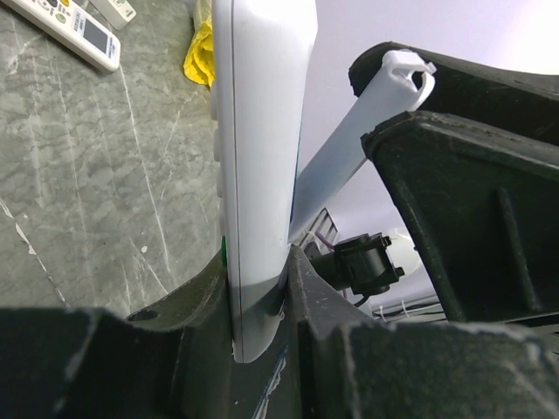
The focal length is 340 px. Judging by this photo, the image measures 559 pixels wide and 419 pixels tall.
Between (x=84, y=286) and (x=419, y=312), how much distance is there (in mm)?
742

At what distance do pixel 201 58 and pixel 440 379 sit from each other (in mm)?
568

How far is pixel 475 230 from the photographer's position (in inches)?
3.58

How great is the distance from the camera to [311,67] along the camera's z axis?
743 millimetres

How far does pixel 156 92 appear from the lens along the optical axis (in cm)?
41.4

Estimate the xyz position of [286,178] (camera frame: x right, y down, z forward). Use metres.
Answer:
(0.002, -0.008, 0.086)

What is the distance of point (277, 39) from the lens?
2.54 inches

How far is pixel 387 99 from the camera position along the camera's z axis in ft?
0.293

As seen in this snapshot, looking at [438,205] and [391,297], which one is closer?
[438,205]

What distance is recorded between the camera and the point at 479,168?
77mm

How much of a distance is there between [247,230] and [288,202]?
1.4 cm

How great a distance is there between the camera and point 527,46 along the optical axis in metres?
0.618

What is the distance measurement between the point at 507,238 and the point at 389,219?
0.732m

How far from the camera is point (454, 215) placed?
0.286ft

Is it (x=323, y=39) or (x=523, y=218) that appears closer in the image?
(x=523, y=218)

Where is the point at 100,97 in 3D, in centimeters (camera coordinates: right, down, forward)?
(-17.3, -11.1, 32.9)

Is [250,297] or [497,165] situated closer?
[497,165]
